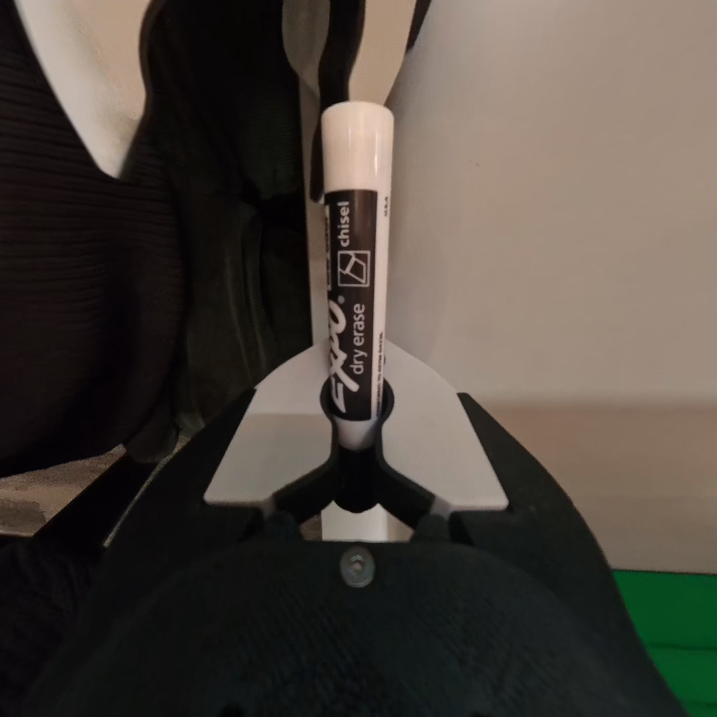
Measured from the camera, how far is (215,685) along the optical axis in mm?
38

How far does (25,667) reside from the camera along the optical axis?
177 millimetres

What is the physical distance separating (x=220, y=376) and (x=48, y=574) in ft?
0.563

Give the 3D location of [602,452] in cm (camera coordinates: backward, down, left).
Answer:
(-19.7, 6.1, -16.0)

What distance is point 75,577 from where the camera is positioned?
20.9 cm

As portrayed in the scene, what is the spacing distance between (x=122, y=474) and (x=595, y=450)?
0.434 meters

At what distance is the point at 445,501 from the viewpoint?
0.213ft

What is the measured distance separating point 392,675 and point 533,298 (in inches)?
6.91

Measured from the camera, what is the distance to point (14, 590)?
196 millimetres

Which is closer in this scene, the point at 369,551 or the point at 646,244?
the point at 369,551

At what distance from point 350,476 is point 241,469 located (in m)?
0.041

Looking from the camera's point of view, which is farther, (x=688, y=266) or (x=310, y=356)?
(x=688, y=266)

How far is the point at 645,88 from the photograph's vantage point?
0.133 metres

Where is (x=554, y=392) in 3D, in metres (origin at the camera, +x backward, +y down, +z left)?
(-0.186, 0.021, -0.121)

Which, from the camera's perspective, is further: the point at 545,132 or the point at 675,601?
the point at 675,601

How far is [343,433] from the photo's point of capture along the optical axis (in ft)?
0.312

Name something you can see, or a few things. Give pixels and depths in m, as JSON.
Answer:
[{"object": "tabletop", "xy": [562, 232], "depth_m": 0.155}, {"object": "black-labelled dry-erase marker", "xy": [355, 279], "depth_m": 0.080}]

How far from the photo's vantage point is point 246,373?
258 millimetres
